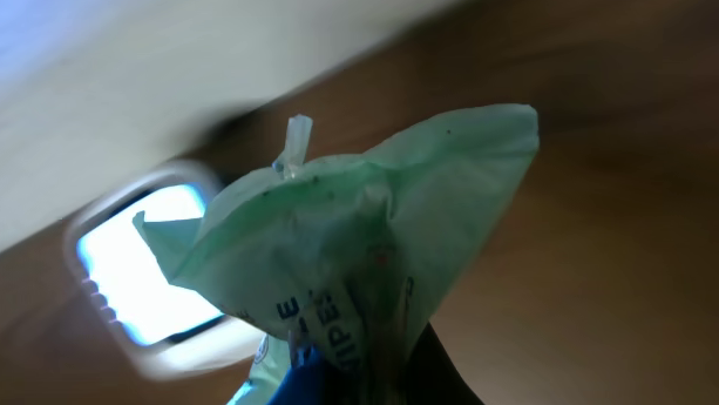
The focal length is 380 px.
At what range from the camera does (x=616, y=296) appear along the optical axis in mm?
205

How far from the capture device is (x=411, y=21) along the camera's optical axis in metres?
0.252

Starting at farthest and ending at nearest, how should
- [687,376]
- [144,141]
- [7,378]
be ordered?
[7,378]
[144,141]
[687,376]

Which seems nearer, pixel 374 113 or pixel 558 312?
pixel 558 312

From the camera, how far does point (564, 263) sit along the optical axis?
215mm

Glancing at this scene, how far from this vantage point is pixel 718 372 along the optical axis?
18.6 cm

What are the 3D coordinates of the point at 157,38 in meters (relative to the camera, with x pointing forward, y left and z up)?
(0.198, 0.106, 0.086)

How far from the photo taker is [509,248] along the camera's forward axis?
0.742 ft

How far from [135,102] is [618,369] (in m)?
0.321

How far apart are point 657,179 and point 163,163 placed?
0.347 m

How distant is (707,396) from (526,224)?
0.117m

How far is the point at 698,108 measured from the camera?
8.00 inches

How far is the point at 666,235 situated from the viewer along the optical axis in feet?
0.658

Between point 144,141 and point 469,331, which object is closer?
point 469,331

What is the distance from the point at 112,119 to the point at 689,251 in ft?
1.142

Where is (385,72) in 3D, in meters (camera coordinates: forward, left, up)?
(0.268, -0.018, 0.091)

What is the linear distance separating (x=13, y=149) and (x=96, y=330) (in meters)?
0.170

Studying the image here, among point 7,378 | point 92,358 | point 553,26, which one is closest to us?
point 553,26

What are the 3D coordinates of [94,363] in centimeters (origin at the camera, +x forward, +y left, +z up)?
(32.7, 23.0, -14.0)

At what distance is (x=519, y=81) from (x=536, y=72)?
0.037 ft

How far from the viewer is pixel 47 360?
34.7 centimetres

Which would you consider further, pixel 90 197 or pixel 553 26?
pixel 90 197

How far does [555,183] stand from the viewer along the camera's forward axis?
222mm
